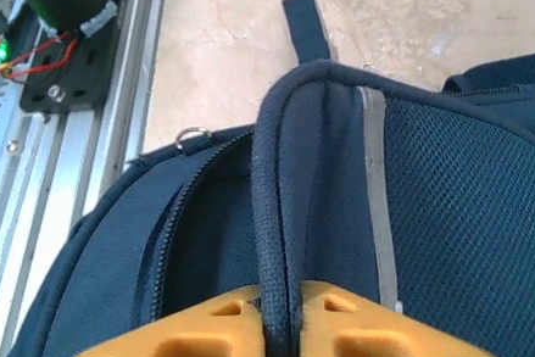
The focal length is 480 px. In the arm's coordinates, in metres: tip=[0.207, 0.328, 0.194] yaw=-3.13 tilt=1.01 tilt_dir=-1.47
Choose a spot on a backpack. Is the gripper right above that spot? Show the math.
Backpack: pixel (497, 208)
Spot straight below the gripper: (292, 316)
Gap right in the picture ≈ 0.055 m
Gap up in the picture ≈ 0.035 m
Picture right, in the arm's axes = (cos(yaw), sin(yaw)) = (cos(-3.13), sin(-3.13)) = (-1.000, -0.012)
Picture up, in the arm's axes = (-sin(yaw), cos(yaw)) = (0.012, -1.000)
Move = gap right · picture right + gap up · picture up = 0.055 · (-1.000, -0.012) + 0.035 · (0.012, -1.000) = (-0.055, -0.036) m
New position = tip + move = (0.207, 0.328) + (-0.055, -0.036) = (0.152, 0.292) m
Distance to move = √((-0.055)² + (-0.036)²) = 0.066 m
Lined up (within 0.02 m)? 0.066 ≥ 0.02, so no
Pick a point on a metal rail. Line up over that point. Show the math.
Metal rail: pixel (26, 173)
Spot straight below the gripper: (292, 316)
Gap right in the picture ≈ -0.223 m
Gap up in the picture ≈ 0.141 m
Picture right, in the arm's axes = (cos(yaw), sin(yaw)) = (cos(-3.13), sin(-3.13)) = (-1.000, -0.012)
Picture up, in the arm's axes = (-sin(yaw), cos(yaw)) = (0.012, -1.000)
Move = gap right · picture right + gap up · picture up = -0.223 · (-1.000, -0.012) + 0.141 · (0.012, -1.000) = (0.225, -0.138) m
New position = tip + move = (0.207, 0.328) + (0.225, -0.138) = (0.432, 0.190) m
Distance to move = √(0.225² + (-0.138)²) = 0.264 m
Lined up to begin with (within 0.02 m)? 0.264 ≥ 0.02, so no
